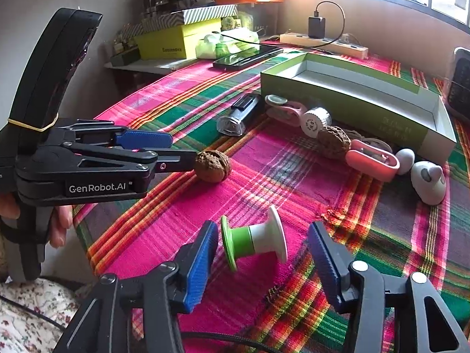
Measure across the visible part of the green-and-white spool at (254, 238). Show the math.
Physical span ≈ 3.0 cm
Edge pixels: (223, 245), (284, 232)
Apparent span = √((284 - 223)² + (245 - 232)²) = 62 px
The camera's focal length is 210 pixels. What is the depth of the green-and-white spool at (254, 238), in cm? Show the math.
Distance from the camera = focal length · physical span / apparent span = 210 · 3.0 / 62 = 10.2 cm
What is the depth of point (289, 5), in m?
0.586
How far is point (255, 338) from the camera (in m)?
0.086
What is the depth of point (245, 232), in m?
0.108
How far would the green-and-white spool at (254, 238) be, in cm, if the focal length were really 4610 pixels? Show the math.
Distance from the camera = focal length · physical span / apparent span = 4610 · 3.0 / 62 = 223.1 cm
